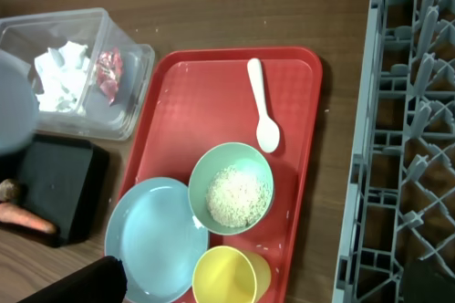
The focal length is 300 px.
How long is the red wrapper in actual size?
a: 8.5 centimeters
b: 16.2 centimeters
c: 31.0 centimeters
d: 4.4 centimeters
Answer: a
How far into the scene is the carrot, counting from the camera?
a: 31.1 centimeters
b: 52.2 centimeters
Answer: b
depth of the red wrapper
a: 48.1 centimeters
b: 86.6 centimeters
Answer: a
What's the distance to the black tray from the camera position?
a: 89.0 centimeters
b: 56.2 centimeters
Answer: b
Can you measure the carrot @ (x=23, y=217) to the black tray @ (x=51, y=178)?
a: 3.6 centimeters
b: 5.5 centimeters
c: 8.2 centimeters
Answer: c
